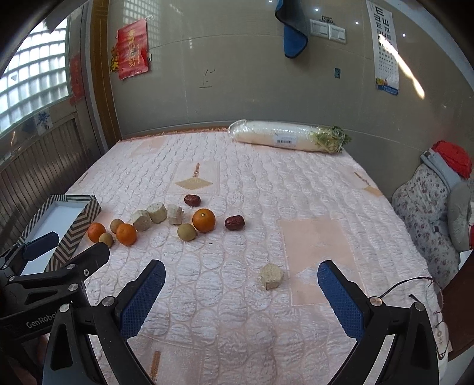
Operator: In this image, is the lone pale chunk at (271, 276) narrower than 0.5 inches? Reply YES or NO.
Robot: NO
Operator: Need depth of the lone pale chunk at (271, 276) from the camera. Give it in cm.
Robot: 19.0 centimeters
